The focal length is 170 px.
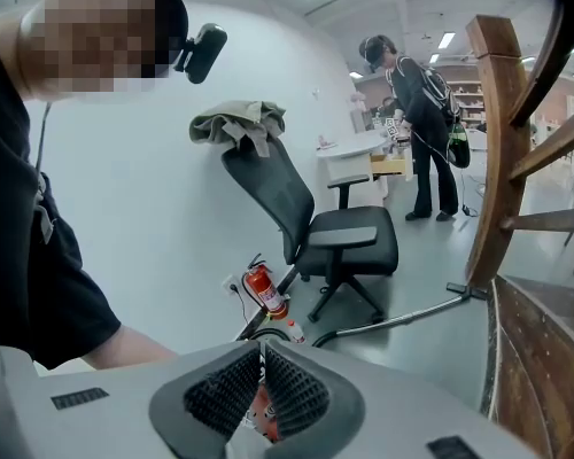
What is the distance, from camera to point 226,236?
95.3 cm

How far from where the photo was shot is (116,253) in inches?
20.26

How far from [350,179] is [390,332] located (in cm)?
92.7

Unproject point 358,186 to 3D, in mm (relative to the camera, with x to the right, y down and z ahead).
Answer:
(600, -364, 1427)

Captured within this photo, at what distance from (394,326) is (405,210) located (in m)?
1.374

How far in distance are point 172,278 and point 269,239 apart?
27.17 inches

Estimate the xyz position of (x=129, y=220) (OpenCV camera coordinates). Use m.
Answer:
(-0.668, -0.059, 0.562)

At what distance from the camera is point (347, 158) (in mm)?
1290

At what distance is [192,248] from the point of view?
2.599 ft

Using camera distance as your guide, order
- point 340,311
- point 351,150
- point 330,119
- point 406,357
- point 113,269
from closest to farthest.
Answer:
1. point 113,269
2. point 406,357
3. point 340,311
4. point 351,150
5. point 330,119

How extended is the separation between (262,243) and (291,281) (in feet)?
1.614

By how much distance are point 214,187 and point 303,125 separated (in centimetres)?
114.9

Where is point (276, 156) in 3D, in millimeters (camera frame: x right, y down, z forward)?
(-53, -405, 938)

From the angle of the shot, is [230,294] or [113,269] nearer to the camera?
[113,269]

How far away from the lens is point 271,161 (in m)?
0.884

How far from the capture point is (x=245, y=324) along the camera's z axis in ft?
3.474

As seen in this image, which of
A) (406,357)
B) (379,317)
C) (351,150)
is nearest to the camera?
(406,357)

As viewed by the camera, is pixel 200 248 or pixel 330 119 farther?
pixel 330 119

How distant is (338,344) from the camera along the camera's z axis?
34.07 inches

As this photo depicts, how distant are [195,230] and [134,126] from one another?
586 millimetres

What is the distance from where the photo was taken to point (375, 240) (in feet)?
1.814

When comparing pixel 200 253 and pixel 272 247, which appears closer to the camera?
pixel 200 253

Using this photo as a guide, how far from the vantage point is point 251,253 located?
1102mm
